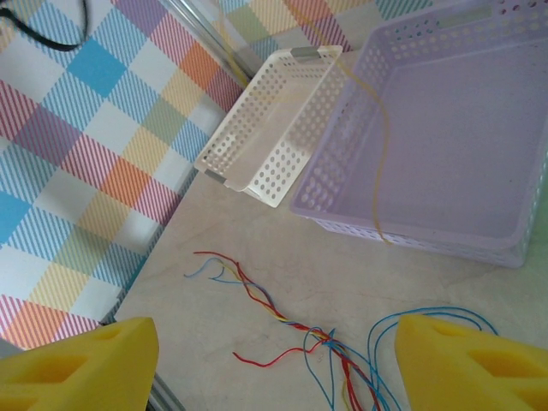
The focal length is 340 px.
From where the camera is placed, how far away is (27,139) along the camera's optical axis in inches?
25.05

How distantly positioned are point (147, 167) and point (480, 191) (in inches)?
26.84

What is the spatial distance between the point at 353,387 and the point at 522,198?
26.9cm

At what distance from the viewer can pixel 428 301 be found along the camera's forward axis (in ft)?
1.174

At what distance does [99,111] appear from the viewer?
71.3cm

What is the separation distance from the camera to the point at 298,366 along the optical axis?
1.358ft

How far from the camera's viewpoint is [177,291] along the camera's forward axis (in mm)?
646

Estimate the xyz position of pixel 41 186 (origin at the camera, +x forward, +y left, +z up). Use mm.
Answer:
(661, 453, 41)

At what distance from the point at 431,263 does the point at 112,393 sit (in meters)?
0.374

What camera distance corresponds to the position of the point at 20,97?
621 mm

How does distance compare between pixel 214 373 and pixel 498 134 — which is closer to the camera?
pixel 498 134

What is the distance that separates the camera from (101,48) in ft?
2.297

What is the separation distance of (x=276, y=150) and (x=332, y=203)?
0.124 metres

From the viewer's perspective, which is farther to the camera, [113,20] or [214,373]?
[113,20]

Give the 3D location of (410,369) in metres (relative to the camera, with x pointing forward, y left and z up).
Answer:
(0.085, -0.036, -0.042)

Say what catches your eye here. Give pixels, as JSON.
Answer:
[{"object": "yellow strand", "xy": [383, 154]}]

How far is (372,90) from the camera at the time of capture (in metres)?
0.531

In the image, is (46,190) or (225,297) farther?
(46,190)
